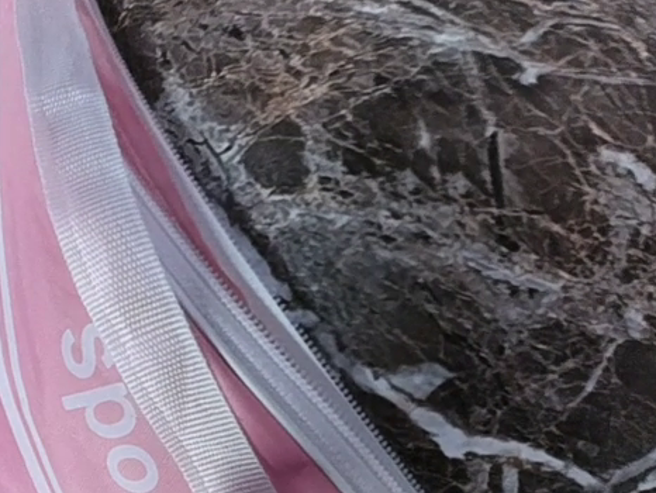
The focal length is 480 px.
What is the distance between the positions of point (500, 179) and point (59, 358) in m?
0.128

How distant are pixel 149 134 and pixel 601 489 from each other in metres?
0.140

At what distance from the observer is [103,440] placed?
0.119 meters

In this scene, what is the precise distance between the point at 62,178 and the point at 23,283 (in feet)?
0.125

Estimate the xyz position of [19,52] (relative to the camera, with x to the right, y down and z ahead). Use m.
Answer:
(-0.099, -0.063, 0.125)

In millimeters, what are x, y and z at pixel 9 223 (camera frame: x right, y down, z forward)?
(-100, -9, 129)

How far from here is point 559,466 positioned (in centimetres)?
9.5

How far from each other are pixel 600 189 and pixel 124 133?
4.56 inches

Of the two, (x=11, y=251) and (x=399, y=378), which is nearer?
(x=399, y=378)

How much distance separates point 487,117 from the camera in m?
0.100

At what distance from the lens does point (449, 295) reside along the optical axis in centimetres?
10.1

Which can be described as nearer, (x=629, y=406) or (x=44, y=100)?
(x=629, y=406)

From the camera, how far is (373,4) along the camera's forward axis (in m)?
0.105

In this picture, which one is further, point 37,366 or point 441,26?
point 37,366

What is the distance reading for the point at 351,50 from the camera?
106 mm

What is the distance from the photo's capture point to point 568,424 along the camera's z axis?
0.095 metres

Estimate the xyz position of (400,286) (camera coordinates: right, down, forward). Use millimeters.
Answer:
(16, 9, 103)

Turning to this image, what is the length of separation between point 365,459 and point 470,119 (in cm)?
8.0

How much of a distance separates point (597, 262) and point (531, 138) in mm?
31

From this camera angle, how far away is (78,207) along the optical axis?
0.382 ft

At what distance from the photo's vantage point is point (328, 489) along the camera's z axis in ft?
0.343
